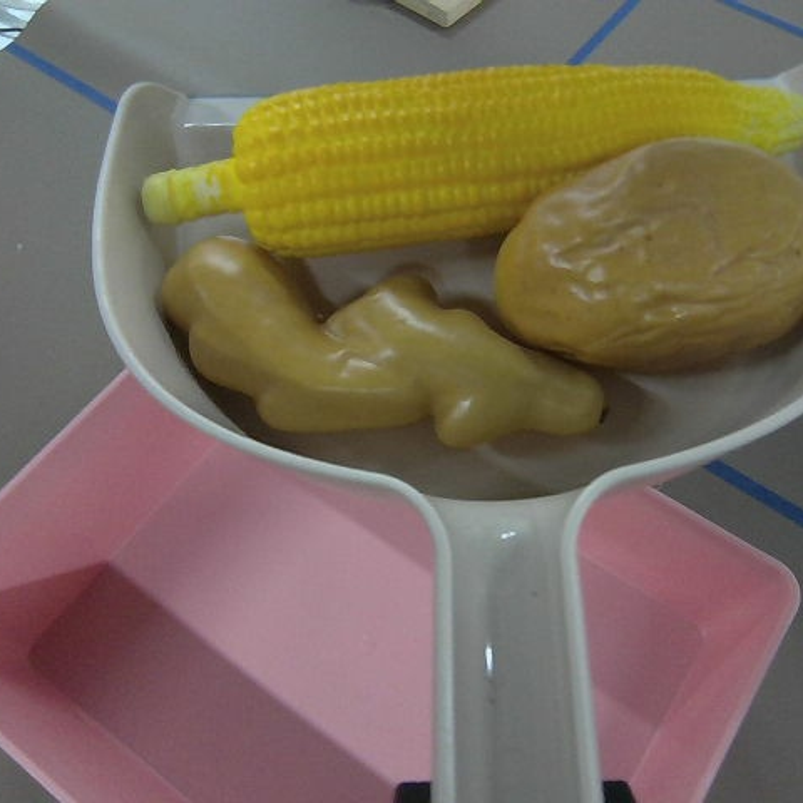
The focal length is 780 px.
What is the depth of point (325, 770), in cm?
39.0
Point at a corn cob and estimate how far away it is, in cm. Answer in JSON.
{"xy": [335, 168], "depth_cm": 20.2}
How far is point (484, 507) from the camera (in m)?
0.16
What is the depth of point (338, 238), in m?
0.21
